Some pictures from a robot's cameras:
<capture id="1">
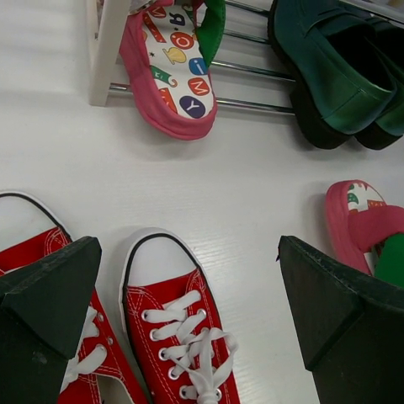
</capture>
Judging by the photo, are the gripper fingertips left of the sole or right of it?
Left

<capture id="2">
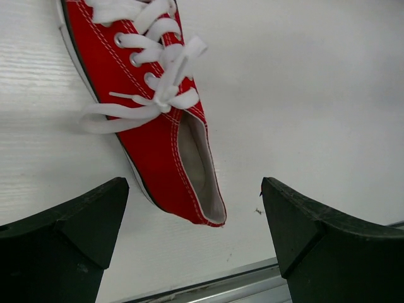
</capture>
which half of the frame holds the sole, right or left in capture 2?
Left

